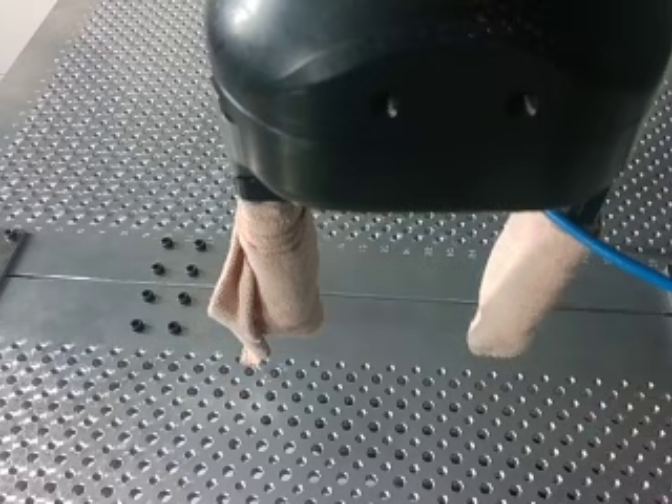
> How far off is the point at (152, 421) from the point at (607, 412)? In inches, please. Format: JSON
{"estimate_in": 13.4}
> Pick the farther one: the point at (190, 95) or the point at (607, 412). Format: JSON
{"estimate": "point at (190, 95)"}
> depth of the point at (223, 211)
In inches, please. Format: JSON
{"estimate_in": 24.2}
> What depth would a depth sensor at the camera report for the point at (89, 124)? In inches, please. Format: JSON
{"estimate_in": 27.7}
> Estimate how far from the lens the point at (572, 341) is. In inches, please. Format: JSON
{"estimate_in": 20.0}
